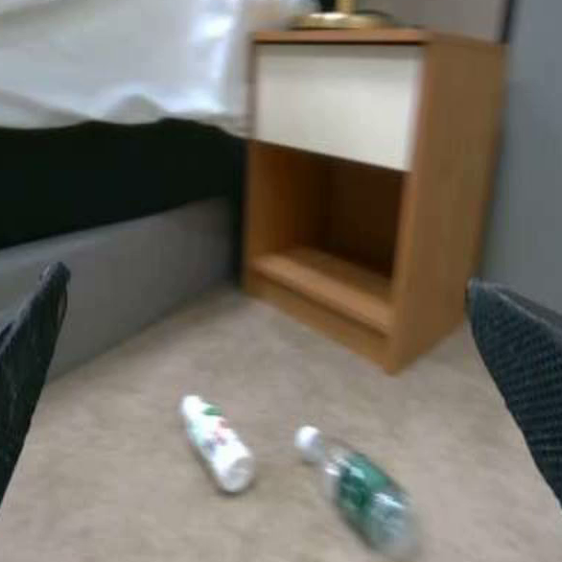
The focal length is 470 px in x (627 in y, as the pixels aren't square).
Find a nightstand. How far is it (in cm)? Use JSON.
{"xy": [372, 145], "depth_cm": 79.3}
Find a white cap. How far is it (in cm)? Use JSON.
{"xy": [308, 440], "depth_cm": 63.7}
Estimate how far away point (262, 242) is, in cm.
109.8
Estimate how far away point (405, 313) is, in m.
0.831
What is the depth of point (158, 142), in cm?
86.6
